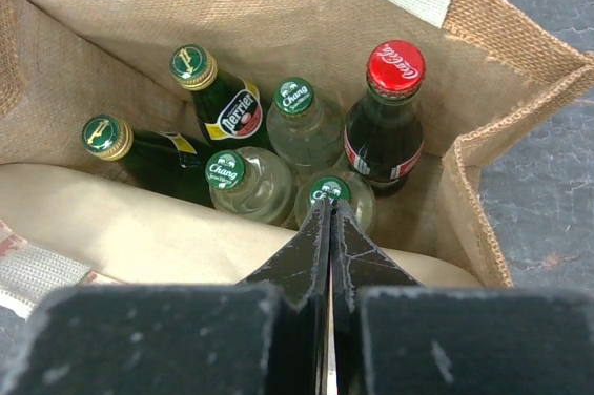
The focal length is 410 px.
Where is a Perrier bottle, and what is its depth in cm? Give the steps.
Location: (232, 109)
Edges: (197, 113), (253, 84)
Size in the image = √((253 − 197)² + (113 − 84)²) = 63 px
True size ≈ 5.1 cm
Distance from the camera = focal length × true size ÷ size in the image = 410 × 5.1 ÷ 63 = 33.2 cm
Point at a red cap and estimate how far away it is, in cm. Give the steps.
Location: (395, 69)
Edges: (368, 68), (425, 68)
Size in the image = 425 − 368 = 57 px
True size ≈ 2.6 cm
Distance from the camera = focal length × true size ÷ size in the image = 410 × 2.6 ÷ 57 = 18.7 cm
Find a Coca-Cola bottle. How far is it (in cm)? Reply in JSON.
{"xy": [384, 130], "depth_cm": 24.1}
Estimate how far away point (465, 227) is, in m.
0.190
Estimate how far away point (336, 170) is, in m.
0.309
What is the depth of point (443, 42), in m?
0.213
